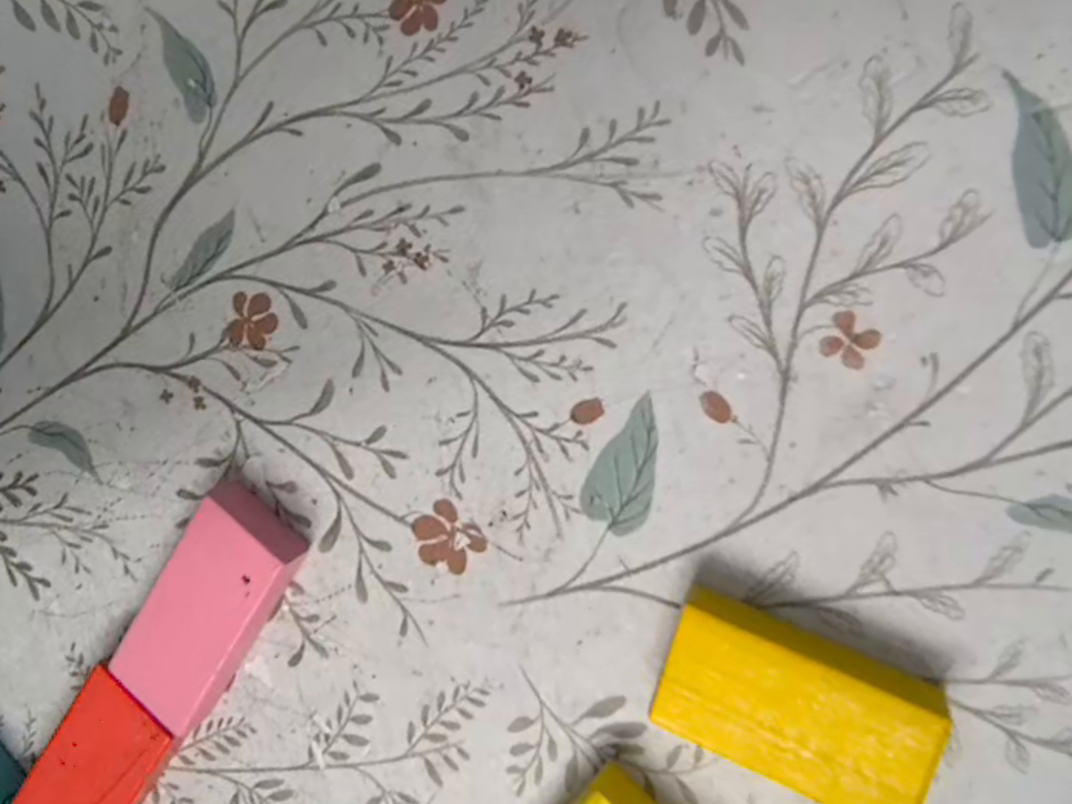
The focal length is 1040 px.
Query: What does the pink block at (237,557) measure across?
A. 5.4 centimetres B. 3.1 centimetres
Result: B
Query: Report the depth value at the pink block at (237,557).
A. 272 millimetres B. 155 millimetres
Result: A
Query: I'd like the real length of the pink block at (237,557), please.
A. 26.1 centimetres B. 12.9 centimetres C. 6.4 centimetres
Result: C
